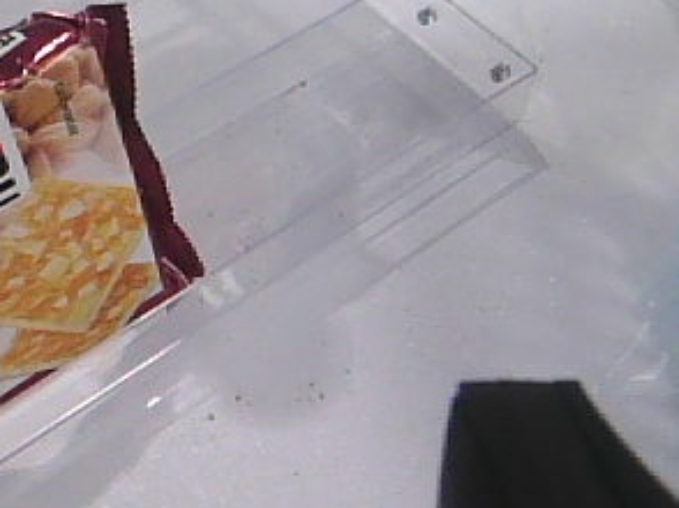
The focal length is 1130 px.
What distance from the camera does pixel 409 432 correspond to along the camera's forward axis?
412mm

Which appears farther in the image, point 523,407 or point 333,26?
point 333,26

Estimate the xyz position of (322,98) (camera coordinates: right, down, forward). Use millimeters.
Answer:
(-8, -70, 504)

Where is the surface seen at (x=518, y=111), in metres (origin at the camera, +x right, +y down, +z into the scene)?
(0.078, -0.063, 0.508)

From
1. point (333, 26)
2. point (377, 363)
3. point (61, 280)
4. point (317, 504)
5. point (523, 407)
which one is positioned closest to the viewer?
point (523, 407)

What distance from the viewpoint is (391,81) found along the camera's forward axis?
0.51m

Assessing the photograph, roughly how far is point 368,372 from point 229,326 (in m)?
0.06

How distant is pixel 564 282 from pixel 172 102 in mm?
183

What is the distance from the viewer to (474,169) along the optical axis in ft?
1.60

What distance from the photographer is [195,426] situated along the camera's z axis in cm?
40.5

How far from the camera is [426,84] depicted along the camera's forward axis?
514 millimetres

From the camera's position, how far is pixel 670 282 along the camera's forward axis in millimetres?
462

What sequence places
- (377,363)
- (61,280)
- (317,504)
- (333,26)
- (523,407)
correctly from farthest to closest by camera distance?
(333,26) > (377,363) > (317,504) > (61,280) > (523,407)

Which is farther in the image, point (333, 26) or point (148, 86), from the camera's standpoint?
point (333, 26)

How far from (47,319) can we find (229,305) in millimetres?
84

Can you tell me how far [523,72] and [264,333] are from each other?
0.18 meters

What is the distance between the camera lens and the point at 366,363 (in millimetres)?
427

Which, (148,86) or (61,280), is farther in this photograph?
(148,86)

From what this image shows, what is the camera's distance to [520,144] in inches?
19.60

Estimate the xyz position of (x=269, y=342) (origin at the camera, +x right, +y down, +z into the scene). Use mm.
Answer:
(-27, 33, 428)

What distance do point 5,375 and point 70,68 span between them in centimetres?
10.7

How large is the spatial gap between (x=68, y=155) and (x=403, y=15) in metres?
0.24

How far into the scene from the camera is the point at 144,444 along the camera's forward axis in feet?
1.31
